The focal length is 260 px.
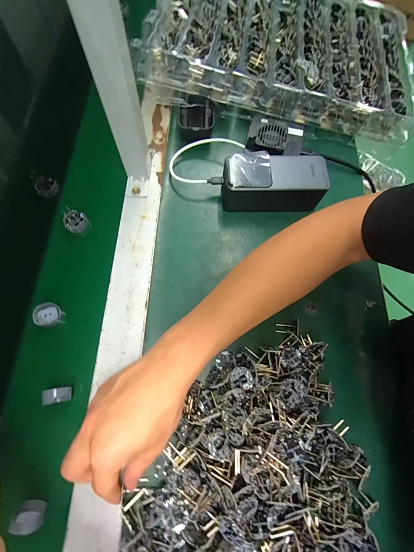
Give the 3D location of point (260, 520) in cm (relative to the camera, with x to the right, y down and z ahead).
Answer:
(4.7, 21.3, 22.7)

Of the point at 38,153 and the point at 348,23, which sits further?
the point at 38,153

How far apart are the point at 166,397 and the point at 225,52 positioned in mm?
440

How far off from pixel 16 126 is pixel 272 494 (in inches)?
38.93

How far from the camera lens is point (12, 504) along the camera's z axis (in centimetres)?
24.9

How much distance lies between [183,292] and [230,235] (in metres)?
0.101

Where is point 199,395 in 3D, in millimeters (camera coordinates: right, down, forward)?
(-7, 122, 266)

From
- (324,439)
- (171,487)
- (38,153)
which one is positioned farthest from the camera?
(38,153)

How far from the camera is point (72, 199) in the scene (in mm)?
375

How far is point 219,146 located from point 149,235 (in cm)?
17.2

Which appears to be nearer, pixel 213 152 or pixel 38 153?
pixel 213 152

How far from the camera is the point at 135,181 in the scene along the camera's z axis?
36.6 centimetres

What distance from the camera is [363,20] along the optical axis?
0.425 meters

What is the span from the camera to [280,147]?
0.344 m

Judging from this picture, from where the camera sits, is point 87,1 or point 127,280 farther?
point 127,280

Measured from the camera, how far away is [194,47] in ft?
1.189

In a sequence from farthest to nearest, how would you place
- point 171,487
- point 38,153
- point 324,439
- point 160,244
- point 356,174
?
point 38,153 → point 356,174 → point 160,244 → point 324,439 → point 171,487

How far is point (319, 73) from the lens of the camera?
375mm

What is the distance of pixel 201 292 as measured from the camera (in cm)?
32.2

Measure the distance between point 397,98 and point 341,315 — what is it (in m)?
0.334

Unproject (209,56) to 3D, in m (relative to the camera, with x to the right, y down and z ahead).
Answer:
(0.003, -0.304, 0.361)

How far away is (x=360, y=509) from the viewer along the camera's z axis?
9.77 inches

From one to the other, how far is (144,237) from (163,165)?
4.66 inches
